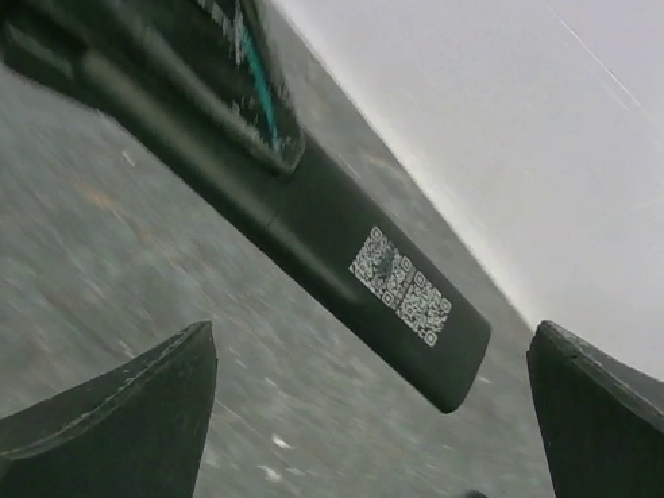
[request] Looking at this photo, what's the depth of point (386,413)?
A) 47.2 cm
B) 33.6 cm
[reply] A
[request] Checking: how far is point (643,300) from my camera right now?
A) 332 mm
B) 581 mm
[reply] B
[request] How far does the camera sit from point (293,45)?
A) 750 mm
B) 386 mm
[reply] A
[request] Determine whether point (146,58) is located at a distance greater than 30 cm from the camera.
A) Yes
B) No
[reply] B
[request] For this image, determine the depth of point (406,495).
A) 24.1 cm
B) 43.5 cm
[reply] B
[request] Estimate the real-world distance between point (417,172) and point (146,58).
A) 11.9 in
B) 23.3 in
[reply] B
